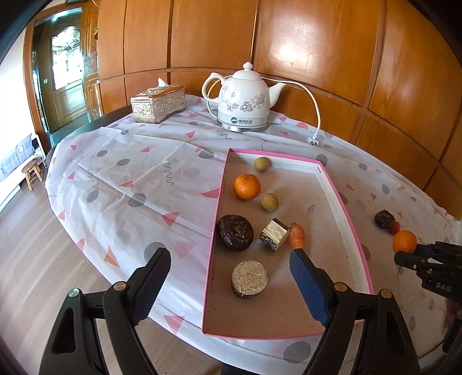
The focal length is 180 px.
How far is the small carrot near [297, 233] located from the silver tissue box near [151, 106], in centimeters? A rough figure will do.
Roughly 52cm.
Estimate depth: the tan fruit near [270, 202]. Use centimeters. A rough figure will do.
Maybe 24cm.
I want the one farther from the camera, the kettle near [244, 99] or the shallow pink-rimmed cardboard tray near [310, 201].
The kettle, I'd say.
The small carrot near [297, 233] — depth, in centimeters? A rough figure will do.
21cm, roughly.
